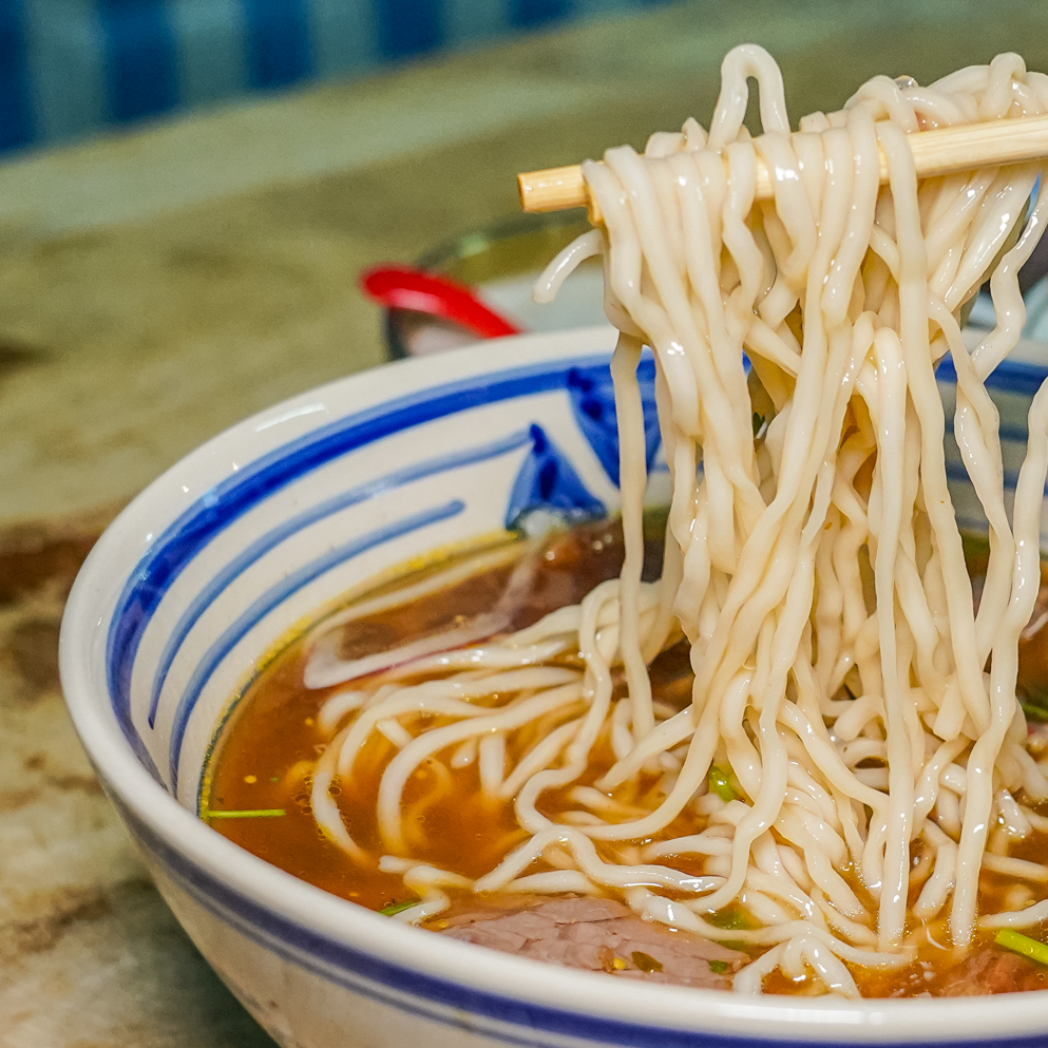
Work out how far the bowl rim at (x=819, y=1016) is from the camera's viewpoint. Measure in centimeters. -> Roughly 25.6 cm.
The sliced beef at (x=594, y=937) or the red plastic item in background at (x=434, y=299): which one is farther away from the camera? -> The red plastic item in background, by depth.
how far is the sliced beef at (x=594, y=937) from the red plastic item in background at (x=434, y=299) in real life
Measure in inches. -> About 7.7 in apart.
